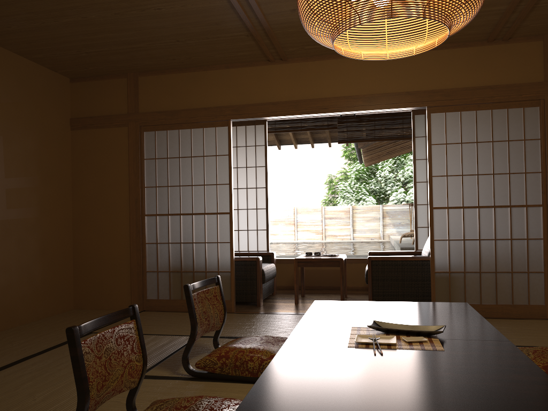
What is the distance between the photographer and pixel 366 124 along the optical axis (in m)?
6.21

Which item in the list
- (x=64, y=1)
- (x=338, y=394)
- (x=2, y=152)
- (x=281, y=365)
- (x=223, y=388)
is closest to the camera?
(x=338, y=394)

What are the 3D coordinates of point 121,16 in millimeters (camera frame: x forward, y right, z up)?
(3630, -1169, 1520)

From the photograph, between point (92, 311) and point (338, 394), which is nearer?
point (338, 394)

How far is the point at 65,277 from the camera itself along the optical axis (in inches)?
197

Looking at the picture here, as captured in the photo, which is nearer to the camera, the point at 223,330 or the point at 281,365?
the point at 281,365

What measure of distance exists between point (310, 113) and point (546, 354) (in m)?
2.91

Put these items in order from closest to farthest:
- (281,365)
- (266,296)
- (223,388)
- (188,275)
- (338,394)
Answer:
(338,394) < (281,365) < (223,388) < (266,296) < (188,275)

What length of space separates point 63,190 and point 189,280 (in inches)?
129

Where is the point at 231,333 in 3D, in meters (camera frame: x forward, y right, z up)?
(3.89, -0.34, -0.97)

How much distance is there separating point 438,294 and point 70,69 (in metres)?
5.60

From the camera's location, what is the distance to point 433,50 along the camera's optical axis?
172 inches

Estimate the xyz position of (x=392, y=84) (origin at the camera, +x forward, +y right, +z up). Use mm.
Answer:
(4449, 1107, 1226)

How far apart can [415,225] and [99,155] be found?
3.86 meters

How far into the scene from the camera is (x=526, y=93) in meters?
4.19

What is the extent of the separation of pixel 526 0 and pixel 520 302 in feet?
16.9

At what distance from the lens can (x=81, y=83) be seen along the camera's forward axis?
512 centimetres

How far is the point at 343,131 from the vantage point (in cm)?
627

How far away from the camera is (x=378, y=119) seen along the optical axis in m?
6.18

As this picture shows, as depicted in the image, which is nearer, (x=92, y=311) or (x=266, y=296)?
(x=92, y=311)

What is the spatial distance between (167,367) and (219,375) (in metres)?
0.44

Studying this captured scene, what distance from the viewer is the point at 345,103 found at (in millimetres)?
4520

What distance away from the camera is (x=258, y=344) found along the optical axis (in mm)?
2868
